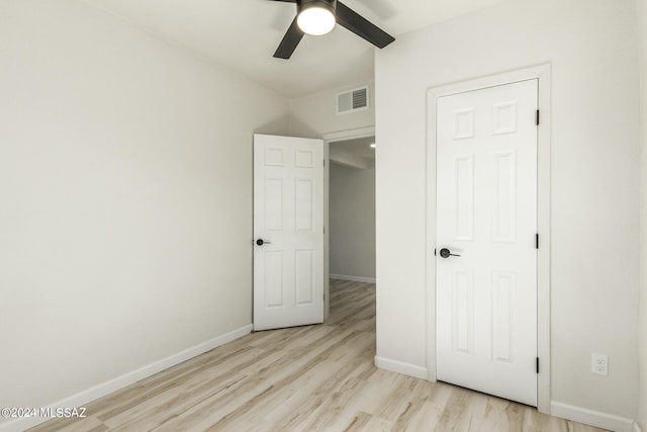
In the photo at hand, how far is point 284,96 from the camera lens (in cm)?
392

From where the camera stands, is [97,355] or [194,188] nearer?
[97,355]

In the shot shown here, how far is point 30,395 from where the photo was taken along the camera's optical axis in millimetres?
1880

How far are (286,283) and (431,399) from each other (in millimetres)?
1894

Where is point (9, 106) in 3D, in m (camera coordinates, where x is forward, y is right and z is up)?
(1.81, -1.80, 0.62)

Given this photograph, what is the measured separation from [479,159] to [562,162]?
471mm

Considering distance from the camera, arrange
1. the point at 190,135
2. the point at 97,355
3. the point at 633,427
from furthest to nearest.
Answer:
the point at 190,135 → the point at 97,355 → the point at 633,427

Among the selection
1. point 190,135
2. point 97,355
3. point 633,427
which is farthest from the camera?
point 190,135

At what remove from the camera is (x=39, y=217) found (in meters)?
1.92

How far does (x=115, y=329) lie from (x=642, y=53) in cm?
371

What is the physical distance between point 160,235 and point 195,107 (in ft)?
3.89

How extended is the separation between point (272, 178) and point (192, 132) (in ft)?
3.19

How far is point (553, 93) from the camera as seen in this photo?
2002mm

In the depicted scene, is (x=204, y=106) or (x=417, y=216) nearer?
(x=417, y=216)

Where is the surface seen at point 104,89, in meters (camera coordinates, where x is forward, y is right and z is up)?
(2.24, -1.55, 0.89)

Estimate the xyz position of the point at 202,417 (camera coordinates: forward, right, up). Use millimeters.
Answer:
(1973, -753, -1255)

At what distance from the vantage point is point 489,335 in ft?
7.22

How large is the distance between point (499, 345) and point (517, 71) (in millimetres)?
1849

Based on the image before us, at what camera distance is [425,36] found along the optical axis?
2447 millimetres

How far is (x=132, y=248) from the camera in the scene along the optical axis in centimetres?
241

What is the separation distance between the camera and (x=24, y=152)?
6.11 feet

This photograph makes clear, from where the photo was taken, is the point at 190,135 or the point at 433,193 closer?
the point at 433,193

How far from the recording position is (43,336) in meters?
1.94
